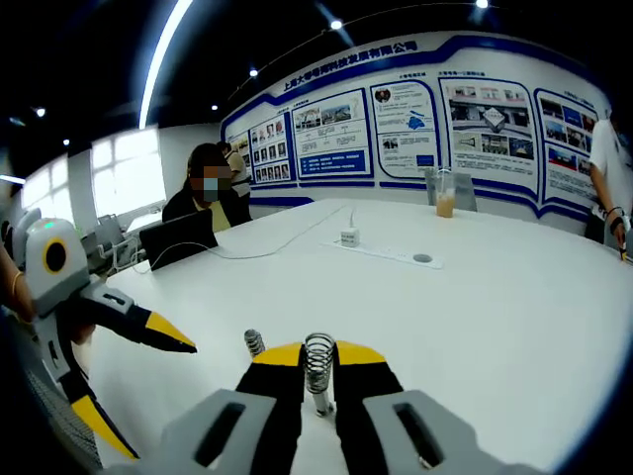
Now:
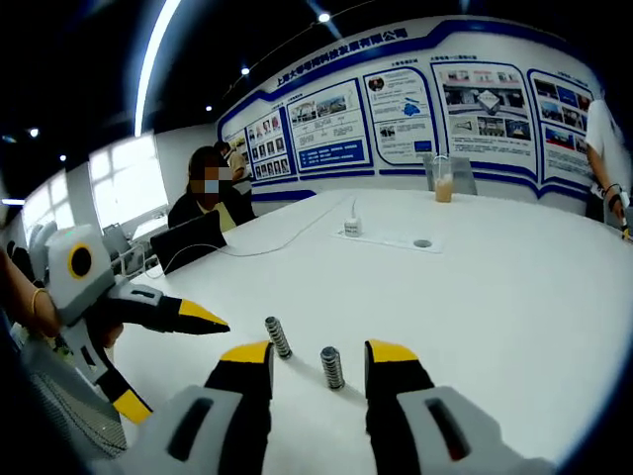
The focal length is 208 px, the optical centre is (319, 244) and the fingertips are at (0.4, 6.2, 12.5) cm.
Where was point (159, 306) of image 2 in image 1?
[128, 315]
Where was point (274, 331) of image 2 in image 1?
[254, 345]
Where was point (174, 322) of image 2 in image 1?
[142, 333]
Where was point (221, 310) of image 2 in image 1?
[199, 315]
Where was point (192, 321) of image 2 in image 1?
[158, 336]
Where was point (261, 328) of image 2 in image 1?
[243, 339]
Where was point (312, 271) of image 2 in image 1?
[303, 280]
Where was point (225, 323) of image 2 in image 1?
[191, 343]
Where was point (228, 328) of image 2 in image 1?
[195, 348]
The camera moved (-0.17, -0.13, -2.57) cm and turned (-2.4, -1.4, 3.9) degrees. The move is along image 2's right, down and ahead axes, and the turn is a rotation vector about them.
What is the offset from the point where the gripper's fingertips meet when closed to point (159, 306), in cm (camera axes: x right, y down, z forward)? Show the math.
Match in image 1: (128, 315)
Lens distortion: too large to triangulate
Depth by eye ≈ 13.4 cm
Right of the camera ≈ -13.8 cm
Down from the camera ≈ 5.3 cm
Offset = (right, down, depth) - fingertips = (-13.8, 5.3, 13.4) - (0.4, 6.2, 12.5) = (-14.2, -0.9, 0.9) cm
Would closing now pinch that exact spot? no
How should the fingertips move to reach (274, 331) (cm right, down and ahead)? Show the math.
Match in image 1: (254, 345)
Lens distortion: too large to triangulate
Depth by eye ≈ 19.2 cm
Right of the camera ≈ -4.5 cm
Down from the camera ≈ 8.6 cm
Offset = (right, down, depth) - fingertips = (-4.5, 8.6, 19.2) - (0.4, 6.2, 12.5) = (-4.9, 2.4, 6.7) cm
Would closing now pinch that exact spot? no
